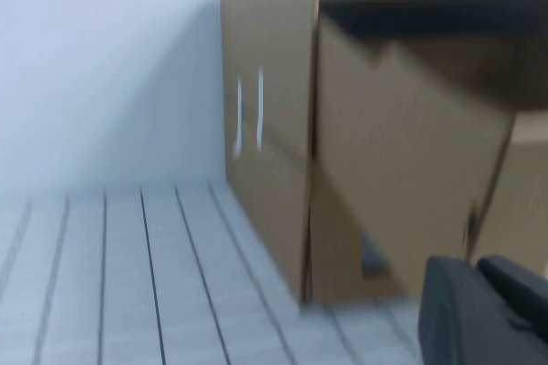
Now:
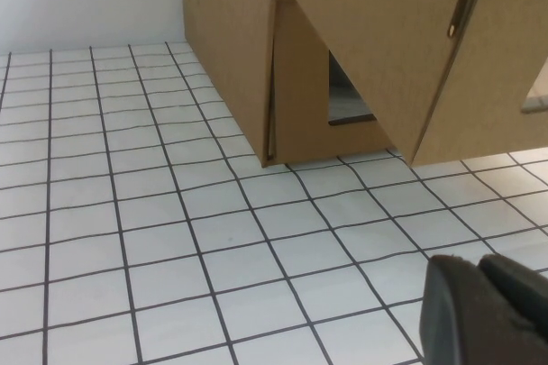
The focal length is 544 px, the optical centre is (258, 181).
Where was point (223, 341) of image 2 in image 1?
out of view
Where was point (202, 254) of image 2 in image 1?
out of view
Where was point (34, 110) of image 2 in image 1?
[89, 247]
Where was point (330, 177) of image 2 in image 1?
[362, 318]
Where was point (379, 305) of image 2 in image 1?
out of view
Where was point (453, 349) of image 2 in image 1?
on the gripper
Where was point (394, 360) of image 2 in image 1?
out of view
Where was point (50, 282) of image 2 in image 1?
out of view
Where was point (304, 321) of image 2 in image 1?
out of view
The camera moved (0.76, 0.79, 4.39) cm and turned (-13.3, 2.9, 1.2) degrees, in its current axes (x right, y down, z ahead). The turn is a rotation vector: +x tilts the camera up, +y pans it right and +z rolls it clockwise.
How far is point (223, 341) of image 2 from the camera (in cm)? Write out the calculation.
Same point in image 1: out of view, so can't triangulate
Depth by eye ~ 29.9 cm
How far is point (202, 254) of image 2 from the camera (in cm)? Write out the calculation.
Same point in image 1: out of view, so can't triangulate
Depth by eye ~ 35.9 cm
